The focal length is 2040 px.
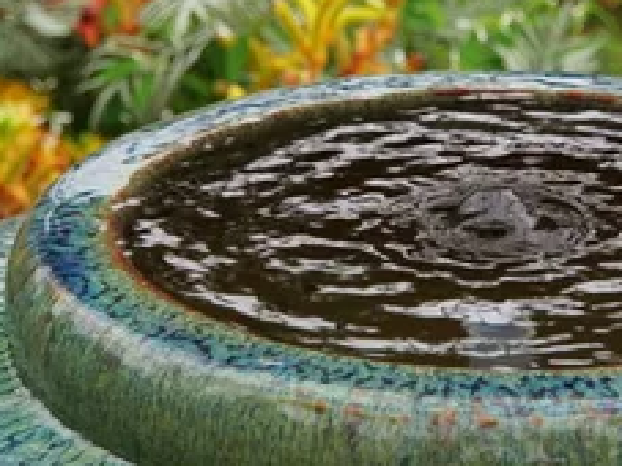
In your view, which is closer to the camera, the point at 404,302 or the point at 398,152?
the point at 404,302

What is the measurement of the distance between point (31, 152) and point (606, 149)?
1087 mm

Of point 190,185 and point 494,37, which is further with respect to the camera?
point 494,37

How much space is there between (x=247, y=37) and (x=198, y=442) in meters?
1.55

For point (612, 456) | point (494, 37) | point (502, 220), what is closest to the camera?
point (612, 456)

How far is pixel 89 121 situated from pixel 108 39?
31 cm

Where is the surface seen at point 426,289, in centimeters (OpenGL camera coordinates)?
(9, -4, -156)

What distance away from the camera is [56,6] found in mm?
3080

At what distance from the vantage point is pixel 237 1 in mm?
2837

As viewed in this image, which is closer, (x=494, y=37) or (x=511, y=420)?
(x=511, y=420)

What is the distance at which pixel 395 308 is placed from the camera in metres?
1.53

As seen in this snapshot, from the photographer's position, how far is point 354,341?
1469 mm

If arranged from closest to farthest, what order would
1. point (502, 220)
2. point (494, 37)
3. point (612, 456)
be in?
point (612, 456) < point (502, 220) < point (494, 37)

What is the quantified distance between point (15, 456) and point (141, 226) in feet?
0.82

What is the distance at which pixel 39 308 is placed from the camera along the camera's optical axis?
1.56 metres

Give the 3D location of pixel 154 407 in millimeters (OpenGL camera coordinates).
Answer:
(-107, -120, -1426)

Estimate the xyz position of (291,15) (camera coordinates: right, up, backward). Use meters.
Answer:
(-0.02, 0.28, -2.68)

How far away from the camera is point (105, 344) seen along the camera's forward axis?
4.83 feet

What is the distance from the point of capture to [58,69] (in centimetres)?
326

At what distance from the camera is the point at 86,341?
4.88ft

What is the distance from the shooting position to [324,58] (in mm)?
2746

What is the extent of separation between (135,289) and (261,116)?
1.42 ft

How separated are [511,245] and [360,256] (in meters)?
0.12
